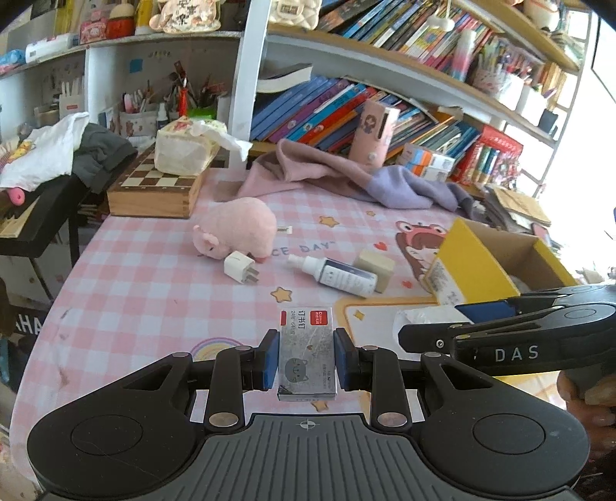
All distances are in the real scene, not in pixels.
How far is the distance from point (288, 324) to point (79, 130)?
1.936 ft

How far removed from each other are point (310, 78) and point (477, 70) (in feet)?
1.47

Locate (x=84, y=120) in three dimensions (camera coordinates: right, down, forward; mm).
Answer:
(-463, -298, 398)

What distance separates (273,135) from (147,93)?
1.324 ft

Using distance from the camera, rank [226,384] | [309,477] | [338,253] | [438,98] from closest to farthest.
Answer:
1. [309,477]
2. [226,384]
3. [338,253]
4. [438,98]

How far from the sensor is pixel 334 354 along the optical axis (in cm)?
13.4

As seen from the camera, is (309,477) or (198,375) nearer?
(309,477)

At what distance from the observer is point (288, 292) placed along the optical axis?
0.35 meters

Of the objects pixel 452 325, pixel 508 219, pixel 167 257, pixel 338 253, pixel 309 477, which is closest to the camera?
pixel 309 477

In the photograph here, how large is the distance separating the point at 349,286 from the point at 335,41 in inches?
19.98

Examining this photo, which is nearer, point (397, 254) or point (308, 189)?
point (397, 254)

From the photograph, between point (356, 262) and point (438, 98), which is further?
point (438, 98)

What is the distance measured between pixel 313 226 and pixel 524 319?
387mm

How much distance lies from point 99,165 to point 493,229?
0.73 metres

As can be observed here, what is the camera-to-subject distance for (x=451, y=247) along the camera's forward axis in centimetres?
36.6

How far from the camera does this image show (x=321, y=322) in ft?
0.49

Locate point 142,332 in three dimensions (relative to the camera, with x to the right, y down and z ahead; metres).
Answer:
(-0.176, 0.069, 0.259)

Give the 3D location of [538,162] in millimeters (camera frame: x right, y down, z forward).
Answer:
(783, -354, 709)

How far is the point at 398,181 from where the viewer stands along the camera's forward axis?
56.9 centimetres

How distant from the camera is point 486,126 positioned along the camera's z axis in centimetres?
68.3

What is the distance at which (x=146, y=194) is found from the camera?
14.87 inches

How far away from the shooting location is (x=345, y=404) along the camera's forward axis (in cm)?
25.1

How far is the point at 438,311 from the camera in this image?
0.19 meters
